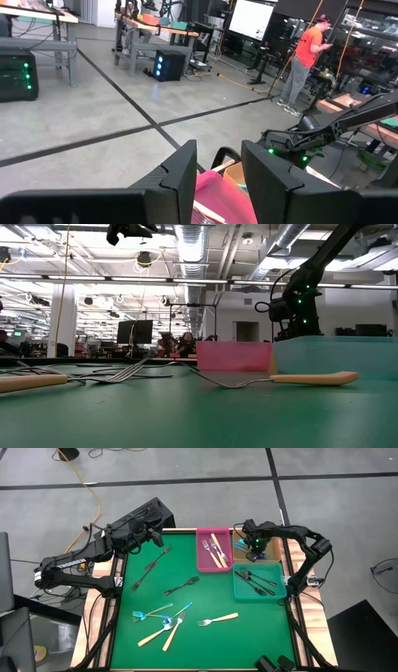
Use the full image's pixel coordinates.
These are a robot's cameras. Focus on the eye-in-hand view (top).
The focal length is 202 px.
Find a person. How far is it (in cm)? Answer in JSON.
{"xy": [305, 62], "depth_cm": 322.0}
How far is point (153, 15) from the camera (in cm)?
303.5
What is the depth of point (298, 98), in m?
4.482
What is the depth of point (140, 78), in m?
3.366
